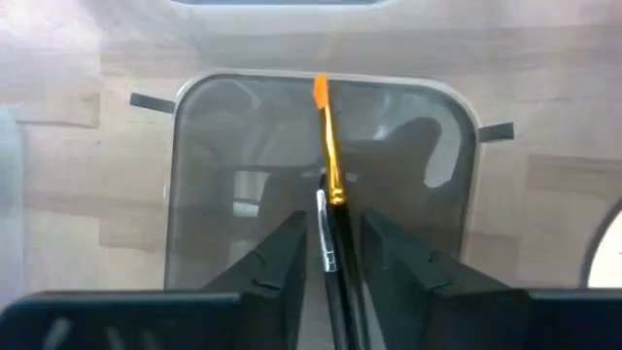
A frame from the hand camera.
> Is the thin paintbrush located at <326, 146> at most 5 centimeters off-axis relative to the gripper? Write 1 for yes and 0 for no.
1
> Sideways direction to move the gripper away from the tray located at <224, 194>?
Right.
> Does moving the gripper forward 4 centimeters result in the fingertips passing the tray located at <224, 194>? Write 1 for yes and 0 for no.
1
